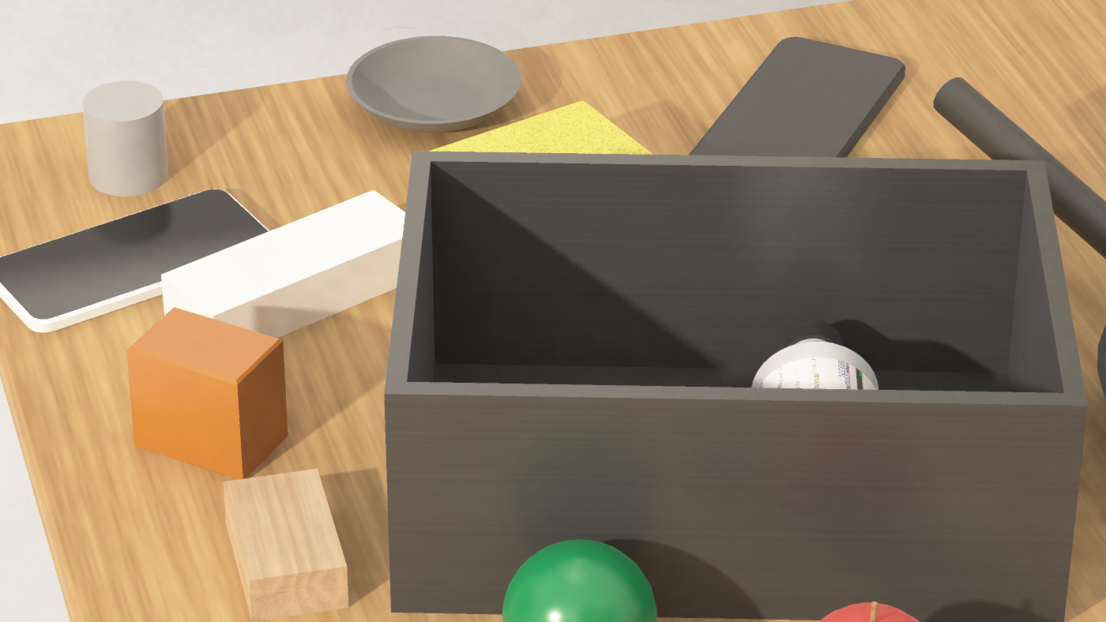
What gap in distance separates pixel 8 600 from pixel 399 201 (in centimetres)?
59.8

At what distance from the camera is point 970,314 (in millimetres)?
1664

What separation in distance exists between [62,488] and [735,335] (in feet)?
1.094

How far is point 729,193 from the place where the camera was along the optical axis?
1630 millimetres

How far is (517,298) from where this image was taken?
1.666 m

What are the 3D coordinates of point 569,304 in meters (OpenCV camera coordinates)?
(0.008, -0.003, 1.667)

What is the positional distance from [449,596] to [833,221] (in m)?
0.271

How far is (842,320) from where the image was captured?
1669mm

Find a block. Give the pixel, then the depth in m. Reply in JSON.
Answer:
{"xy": [285, 545], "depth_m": 1.535}

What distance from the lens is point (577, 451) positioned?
58.27 inches

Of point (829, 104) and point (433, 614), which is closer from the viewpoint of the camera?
point (433, 614)

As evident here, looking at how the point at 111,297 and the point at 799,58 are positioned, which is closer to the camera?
the point at 111,297

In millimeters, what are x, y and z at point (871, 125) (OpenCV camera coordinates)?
(175, -102, 1886)

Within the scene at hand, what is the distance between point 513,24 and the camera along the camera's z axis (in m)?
2.153

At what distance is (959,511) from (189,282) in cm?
42.6

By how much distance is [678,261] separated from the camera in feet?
5.419

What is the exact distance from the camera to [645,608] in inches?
57.50
